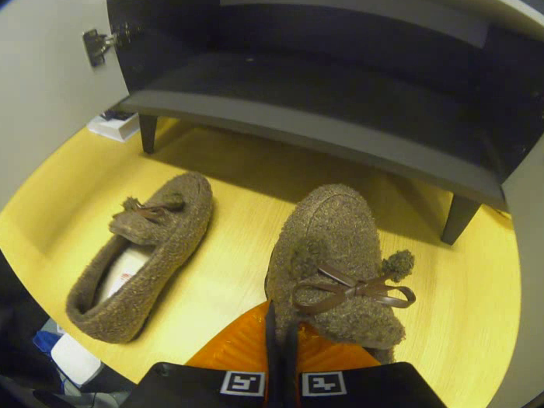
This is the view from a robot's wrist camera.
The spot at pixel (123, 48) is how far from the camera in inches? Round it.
~9 inches

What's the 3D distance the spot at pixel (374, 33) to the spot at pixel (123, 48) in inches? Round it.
~14 inches

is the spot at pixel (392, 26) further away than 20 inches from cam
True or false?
False

